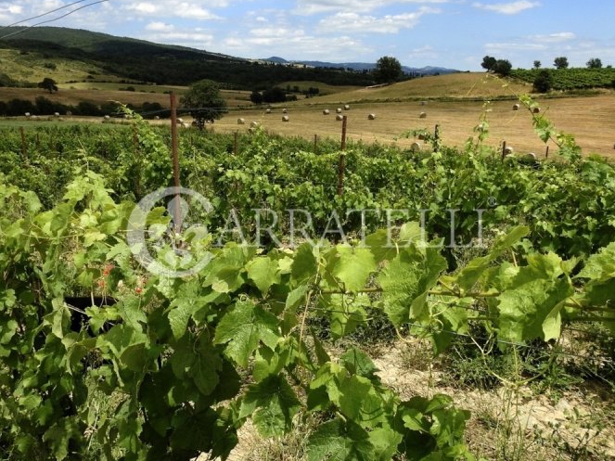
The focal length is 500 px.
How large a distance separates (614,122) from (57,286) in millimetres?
34340

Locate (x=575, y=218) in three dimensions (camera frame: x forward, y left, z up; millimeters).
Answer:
(4896, -2634, 117)

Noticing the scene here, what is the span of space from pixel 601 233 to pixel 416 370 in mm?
2114

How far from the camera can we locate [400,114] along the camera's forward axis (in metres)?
33.4

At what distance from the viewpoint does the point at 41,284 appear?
2.45m

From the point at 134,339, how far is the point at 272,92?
52.8m

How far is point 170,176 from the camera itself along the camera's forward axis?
7774 mm

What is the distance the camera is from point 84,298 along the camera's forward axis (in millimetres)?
2651

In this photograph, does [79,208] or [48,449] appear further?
[79,208]

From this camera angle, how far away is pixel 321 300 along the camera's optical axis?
1.55 m

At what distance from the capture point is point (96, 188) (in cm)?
230

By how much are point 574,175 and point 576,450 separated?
329cm

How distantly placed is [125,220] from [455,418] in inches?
57.5

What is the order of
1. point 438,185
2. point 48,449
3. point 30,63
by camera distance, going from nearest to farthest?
point 48,449, point 438,185, point 30,63

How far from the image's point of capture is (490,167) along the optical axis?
7519mm

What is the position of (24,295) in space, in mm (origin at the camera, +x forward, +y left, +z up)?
(2292, 1296, -298)

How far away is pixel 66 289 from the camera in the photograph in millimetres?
2299

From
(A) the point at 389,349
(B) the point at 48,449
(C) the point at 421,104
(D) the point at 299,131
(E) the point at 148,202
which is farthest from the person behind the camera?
(C) the point at 421,104

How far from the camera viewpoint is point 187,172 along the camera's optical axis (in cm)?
832

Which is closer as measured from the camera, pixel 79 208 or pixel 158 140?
pixel 79 208

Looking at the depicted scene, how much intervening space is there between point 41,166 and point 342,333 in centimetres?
1278

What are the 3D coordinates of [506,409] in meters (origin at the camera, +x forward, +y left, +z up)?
(3.04, -1.23, -1.11)
